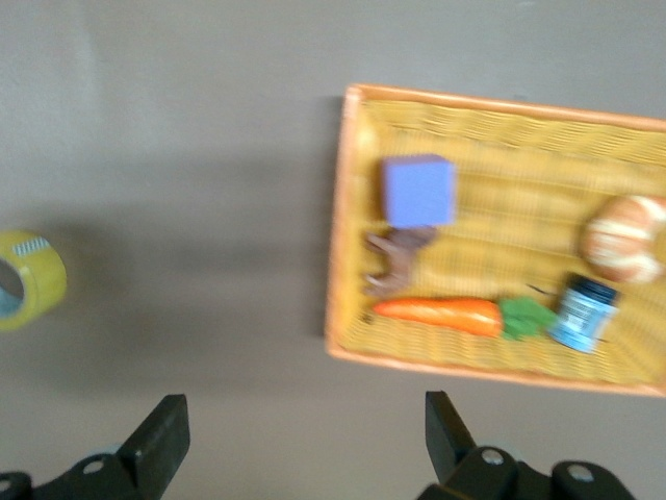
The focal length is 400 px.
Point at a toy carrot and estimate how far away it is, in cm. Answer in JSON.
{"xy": [521, 317], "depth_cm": 45.6}
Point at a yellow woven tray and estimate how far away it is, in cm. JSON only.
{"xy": [539, 167], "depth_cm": 43.6}
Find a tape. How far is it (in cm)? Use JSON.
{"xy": [26, 252], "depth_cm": 45.2}
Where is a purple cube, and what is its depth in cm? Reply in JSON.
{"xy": [419, 182], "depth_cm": 38.3}
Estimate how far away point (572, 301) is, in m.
0.45
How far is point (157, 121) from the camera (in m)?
0.44
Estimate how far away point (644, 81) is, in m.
0.42
